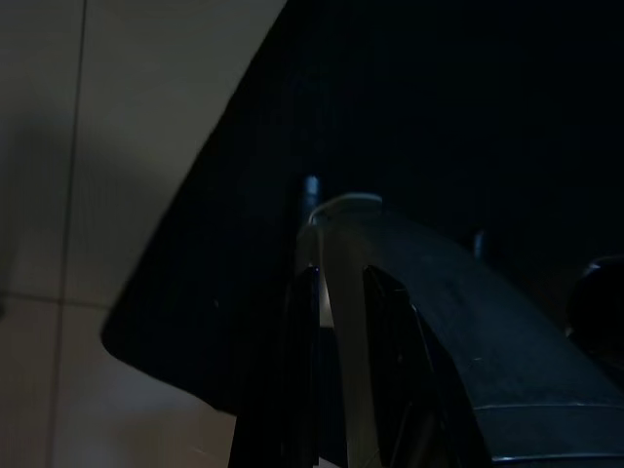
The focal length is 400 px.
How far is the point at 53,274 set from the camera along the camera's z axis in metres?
0.67

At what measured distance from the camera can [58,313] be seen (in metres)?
0.68

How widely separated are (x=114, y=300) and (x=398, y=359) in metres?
0.71

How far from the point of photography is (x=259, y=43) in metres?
0.62

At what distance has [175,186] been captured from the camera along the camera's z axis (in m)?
0.65

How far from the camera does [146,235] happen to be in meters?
0.67

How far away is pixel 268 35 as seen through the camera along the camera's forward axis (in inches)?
24.60

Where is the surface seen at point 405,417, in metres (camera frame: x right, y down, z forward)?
(0.017, 0.035, 0.074)

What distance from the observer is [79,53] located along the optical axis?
62.0 cm

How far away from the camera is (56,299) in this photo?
2.223 feet

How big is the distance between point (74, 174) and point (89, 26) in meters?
0.23

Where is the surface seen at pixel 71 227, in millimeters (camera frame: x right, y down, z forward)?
(-407, -7, 659)

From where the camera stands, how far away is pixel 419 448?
0.07 meters

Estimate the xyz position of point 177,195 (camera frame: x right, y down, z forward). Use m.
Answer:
(-0.227, -0.061, 0.655)
